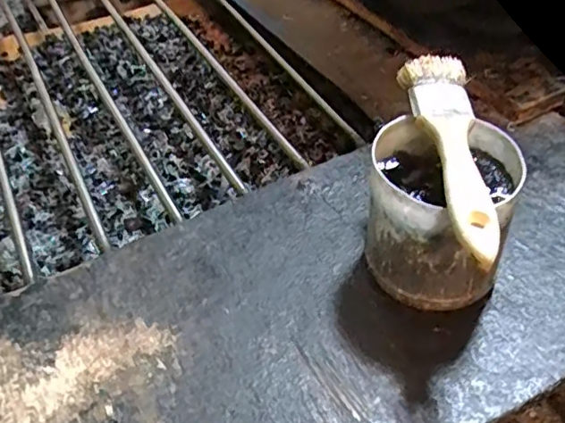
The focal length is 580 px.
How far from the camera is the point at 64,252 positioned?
0.570m

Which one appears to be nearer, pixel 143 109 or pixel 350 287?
pixel 350 287

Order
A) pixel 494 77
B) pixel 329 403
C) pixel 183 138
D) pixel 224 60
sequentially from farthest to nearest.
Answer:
pixel 224 60 → pixel 183 138 → pixel 494 77 → pixel 329 403

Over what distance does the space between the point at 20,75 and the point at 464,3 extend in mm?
608

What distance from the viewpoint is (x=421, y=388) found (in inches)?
13.35

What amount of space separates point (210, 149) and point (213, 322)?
25.4 centimetres

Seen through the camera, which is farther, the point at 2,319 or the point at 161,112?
the point at 161,112

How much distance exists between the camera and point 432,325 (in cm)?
36.9

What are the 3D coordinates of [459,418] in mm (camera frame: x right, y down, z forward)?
(99, 116, 323)

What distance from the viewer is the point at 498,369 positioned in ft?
1.122

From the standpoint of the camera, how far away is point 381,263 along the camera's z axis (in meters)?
0.368

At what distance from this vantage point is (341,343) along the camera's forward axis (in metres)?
0.362

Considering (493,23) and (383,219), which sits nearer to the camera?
(383,219)

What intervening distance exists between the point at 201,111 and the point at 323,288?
0.399 m

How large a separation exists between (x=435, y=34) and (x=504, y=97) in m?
0.093

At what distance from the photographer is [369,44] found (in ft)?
2.122

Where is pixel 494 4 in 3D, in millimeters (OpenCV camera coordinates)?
(192, -187, 523)

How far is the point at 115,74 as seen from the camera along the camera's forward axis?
815 mm

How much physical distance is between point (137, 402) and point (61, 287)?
112mm

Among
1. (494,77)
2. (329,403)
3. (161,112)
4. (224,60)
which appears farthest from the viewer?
(224,60)

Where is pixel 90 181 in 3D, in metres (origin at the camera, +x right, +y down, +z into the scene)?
(-0.207, -0.032, 0.624)

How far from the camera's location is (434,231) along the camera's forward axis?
318 millimetres

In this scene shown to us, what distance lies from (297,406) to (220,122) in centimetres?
44.3
